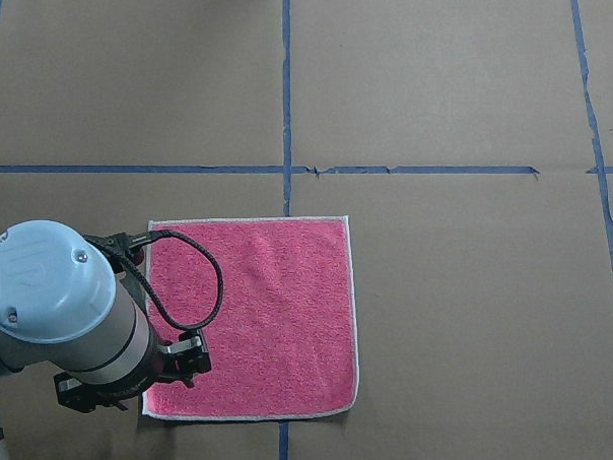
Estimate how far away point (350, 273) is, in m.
0.849
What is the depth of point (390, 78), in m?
0.943
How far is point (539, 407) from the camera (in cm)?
79.5
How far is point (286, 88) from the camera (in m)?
0.939
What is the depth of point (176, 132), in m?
0.920
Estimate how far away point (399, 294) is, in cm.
84.3
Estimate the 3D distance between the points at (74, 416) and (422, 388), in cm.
39.0
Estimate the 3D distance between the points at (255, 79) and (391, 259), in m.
0.306
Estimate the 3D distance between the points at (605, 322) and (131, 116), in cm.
64.0
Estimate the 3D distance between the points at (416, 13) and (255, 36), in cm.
22.6
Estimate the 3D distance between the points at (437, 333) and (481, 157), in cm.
23.9
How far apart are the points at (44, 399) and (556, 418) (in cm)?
57.2
